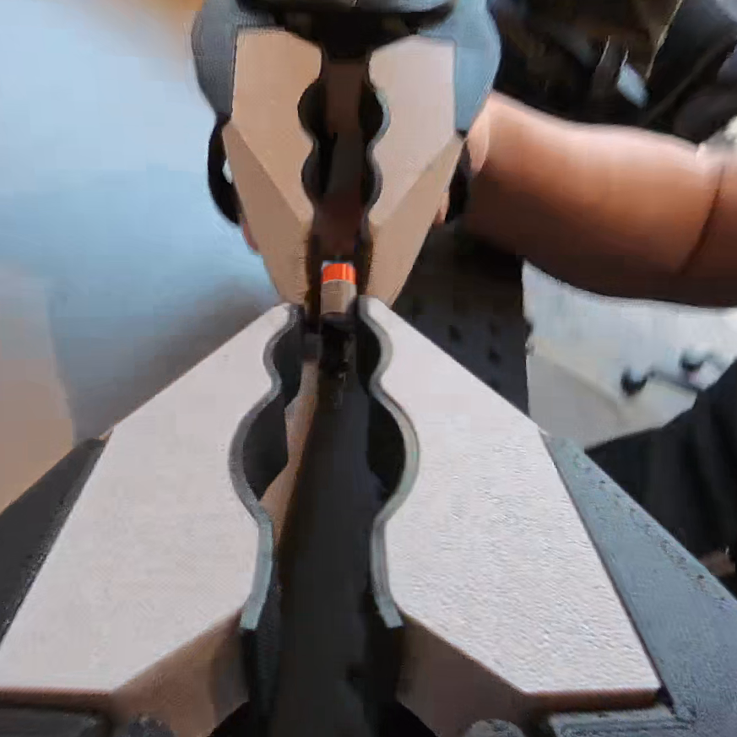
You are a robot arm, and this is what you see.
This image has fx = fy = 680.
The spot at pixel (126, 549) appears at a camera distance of 7.8 cm.
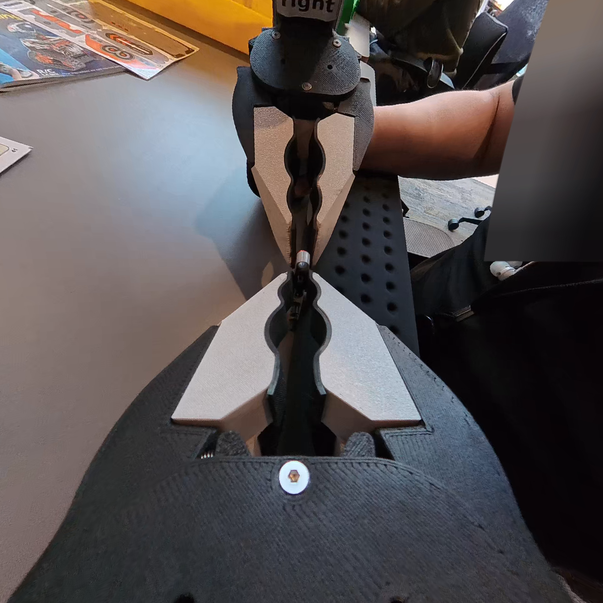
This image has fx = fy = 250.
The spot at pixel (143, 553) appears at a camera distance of 4.1 cm.
